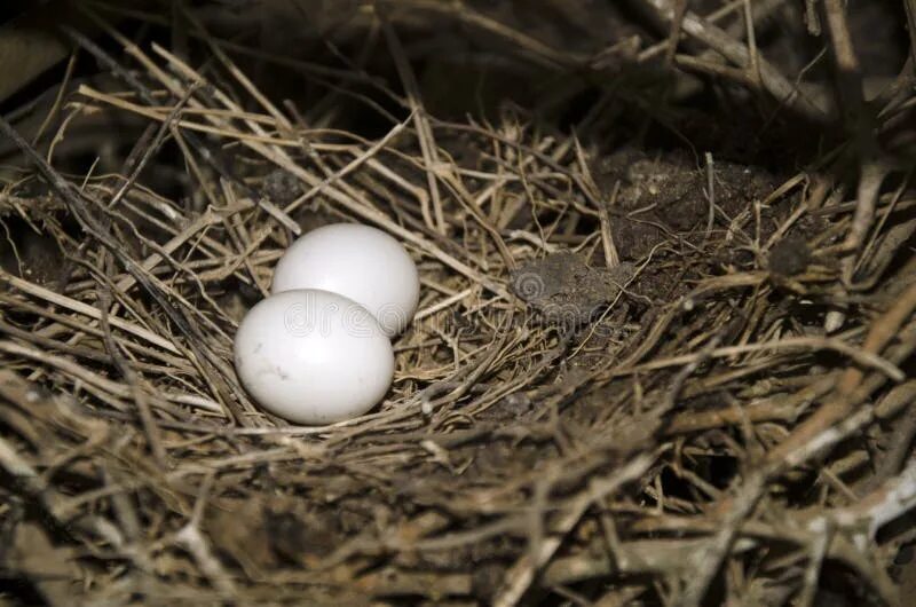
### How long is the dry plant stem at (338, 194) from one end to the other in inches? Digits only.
4

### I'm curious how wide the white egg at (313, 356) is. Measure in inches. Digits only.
1

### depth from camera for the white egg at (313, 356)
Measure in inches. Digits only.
8

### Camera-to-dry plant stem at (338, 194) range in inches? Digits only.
10

